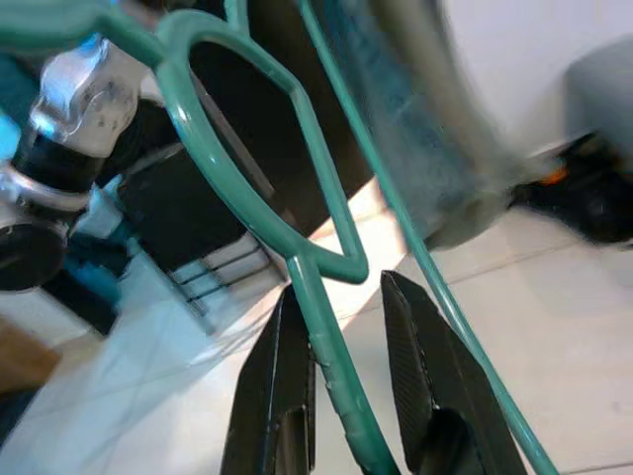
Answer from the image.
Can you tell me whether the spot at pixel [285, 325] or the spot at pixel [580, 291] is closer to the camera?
spot at pixel [285, 325]
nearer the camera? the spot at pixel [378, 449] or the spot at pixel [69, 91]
spot at pixel [378, 449]
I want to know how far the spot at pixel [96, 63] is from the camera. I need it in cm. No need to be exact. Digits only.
29
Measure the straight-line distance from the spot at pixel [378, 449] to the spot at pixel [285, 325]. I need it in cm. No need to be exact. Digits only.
3
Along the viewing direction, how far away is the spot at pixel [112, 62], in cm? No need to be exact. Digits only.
30
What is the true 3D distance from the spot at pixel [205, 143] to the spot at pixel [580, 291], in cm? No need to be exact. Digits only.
105
